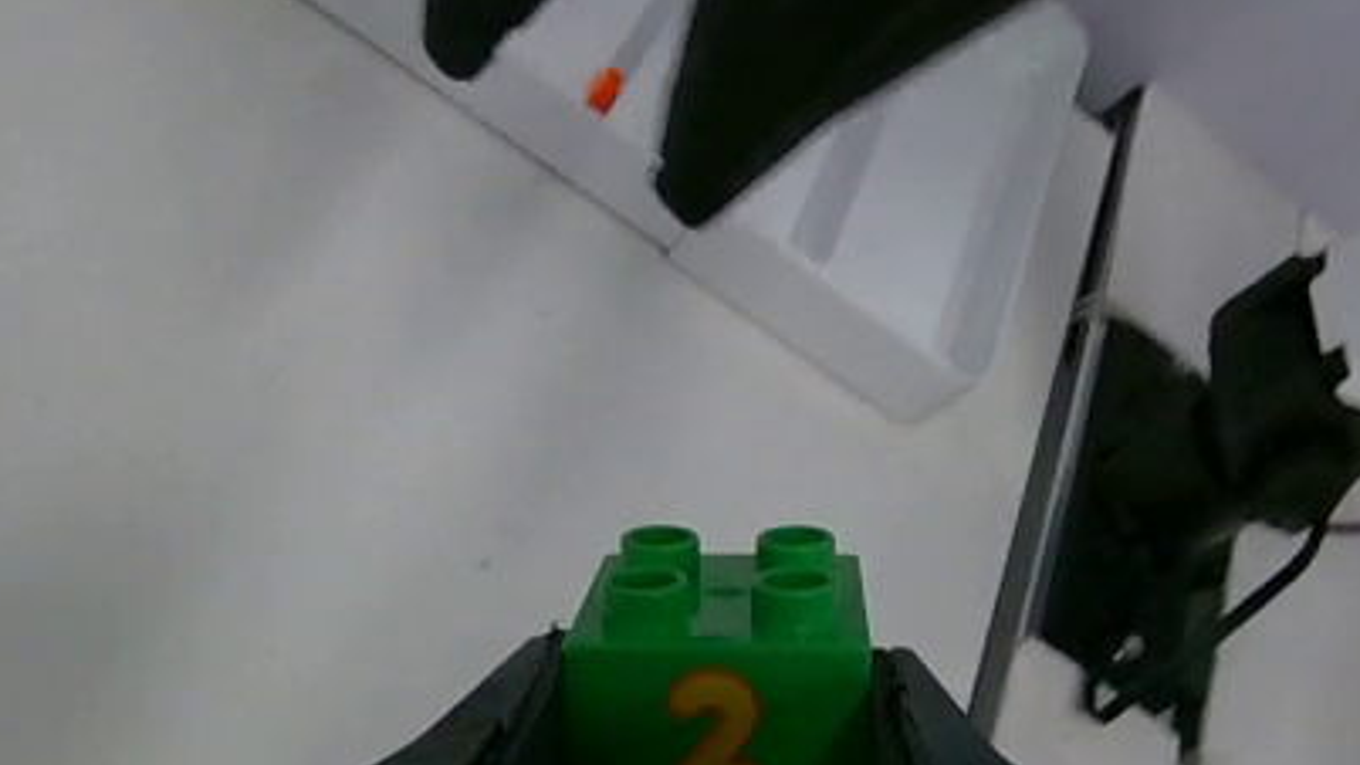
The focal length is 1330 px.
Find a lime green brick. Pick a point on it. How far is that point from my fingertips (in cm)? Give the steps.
Where the fingertips would meet: pixel (720, 667), depth ≈ 14.9 cm
Lime green brick: pixel (715, 685), depth ≈ 13.2 cm
Forward = object depth - fingertip depth = 13.2 - 14.9 = -1.7 cm
Right of the fingertips ≈ 0.0 cm
Down from the fingertips ≈ 0.0 cm
Distance = sqrt(forward^2 + right^2 + down^2) = sqrt((-1.7)^2 + 0.0^2 + 0.0^2) = 1.7 cm
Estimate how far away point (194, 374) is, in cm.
41.0
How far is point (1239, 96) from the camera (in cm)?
75.3
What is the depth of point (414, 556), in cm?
42.6
